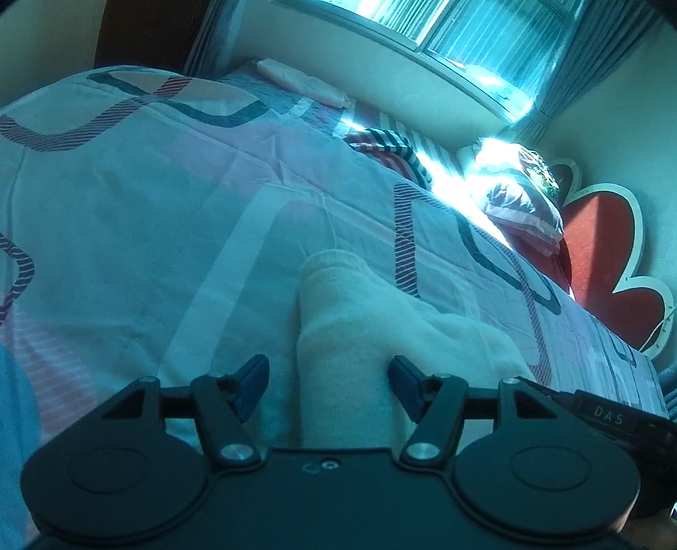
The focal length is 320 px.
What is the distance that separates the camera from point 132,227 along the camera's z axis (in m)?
0.18

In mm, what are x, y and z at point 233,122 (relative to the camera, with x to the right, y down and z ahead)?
(-110, -186, 311)

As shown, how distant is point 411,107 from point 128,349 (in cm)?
191.2

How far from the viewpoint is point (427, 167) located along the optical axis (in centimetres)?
131.5

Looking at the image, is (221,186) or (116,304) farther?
(221,186)

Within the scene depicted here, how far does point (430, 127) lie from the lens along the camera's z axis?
5.468ft

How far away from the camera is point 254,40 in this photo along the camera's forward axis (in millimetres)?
1331

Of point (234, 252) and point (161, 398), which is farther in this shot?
point (234, 252)

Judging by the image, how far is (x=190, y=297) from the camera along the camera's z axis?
0.17 metres

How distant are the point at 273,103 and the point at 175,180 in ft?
3.54

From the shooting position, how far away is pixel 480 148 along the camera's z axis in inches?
59.48

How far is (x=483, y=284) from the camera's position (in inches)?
13.79

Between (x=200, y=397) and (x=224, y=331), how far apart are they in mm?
92

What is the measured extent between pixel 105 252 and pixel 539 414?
225mm

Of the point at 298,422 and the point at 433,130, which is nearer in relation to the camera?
the point at 298,422

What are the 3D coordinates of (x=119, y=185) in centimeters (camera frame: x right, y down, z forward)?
(-15.9, -7.6, 18.9)

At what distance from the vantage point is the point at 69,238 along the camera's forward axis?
0.15 metres

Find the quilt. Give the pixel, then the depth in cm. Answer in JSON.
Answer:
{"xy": [148, 220], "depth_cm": 18.7}
